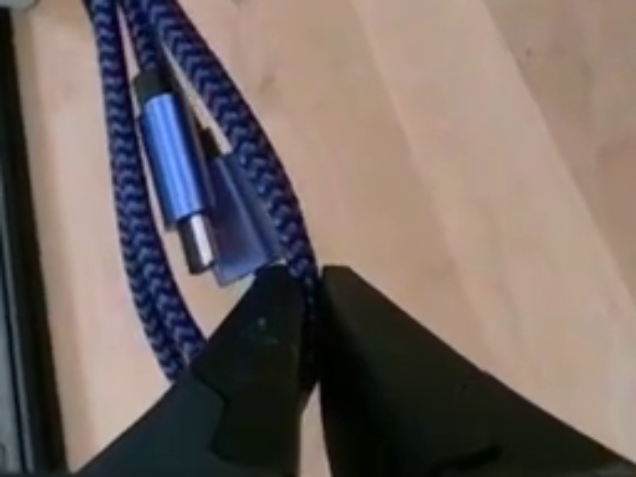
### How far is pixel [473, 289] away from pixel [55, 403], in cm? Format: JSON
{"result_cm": 25.9}

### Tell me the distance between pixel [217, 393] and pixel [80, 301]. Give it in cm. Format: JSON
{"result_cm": 37.1}

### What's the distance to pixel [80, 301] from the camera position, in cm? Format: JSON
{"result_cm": 42.1}

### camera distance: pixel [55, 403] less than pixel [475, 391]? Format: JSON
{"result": false}

